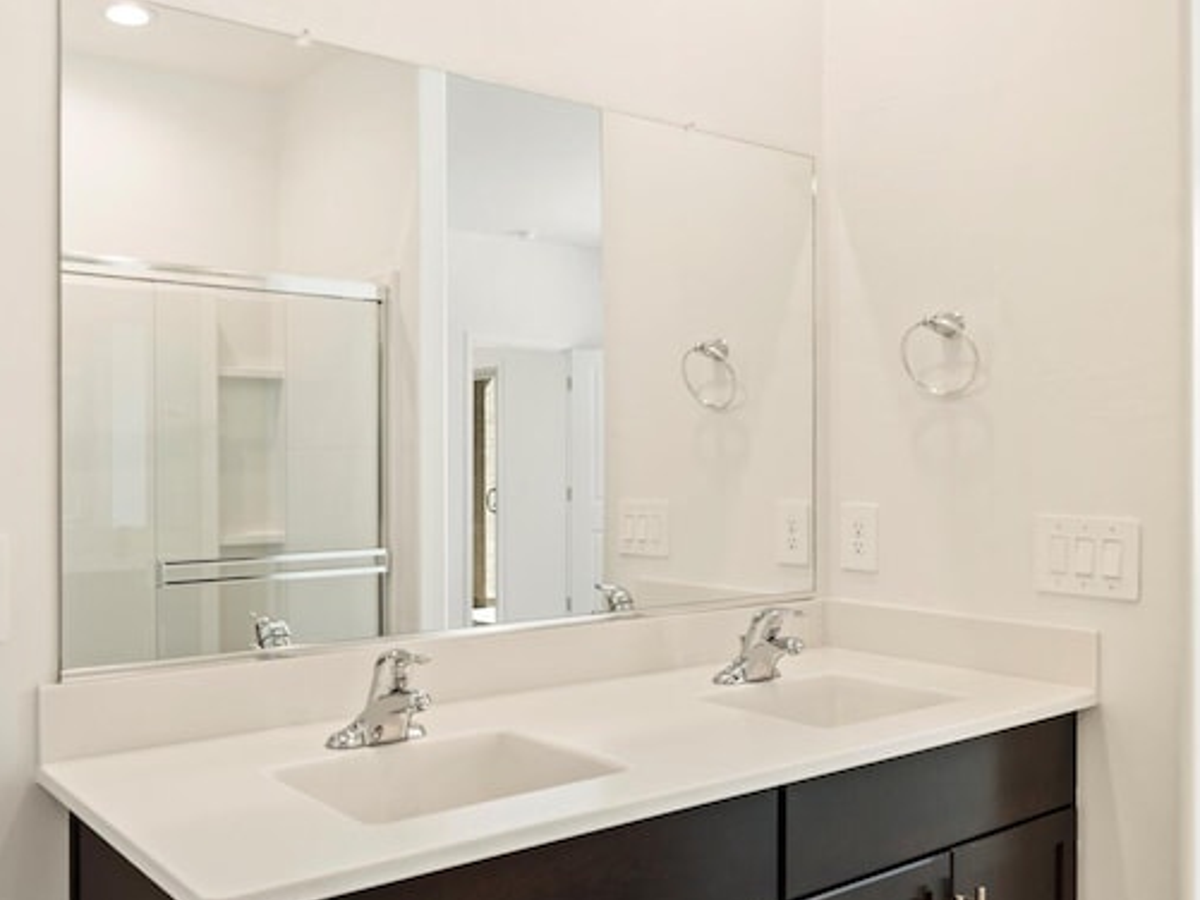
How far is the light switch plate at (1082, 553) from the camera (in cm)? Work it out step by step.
Endpoints: (1035, 558), (1141, 558)
Physical size ≈ 17.4 cm
Size in the image = 1141 - 1035 = 106 px
Focal length ≈ 1130 px
Distance from the camera = focal length * physical size / size in the image = 1130 * 17.4 / 106 = 185.5 cm
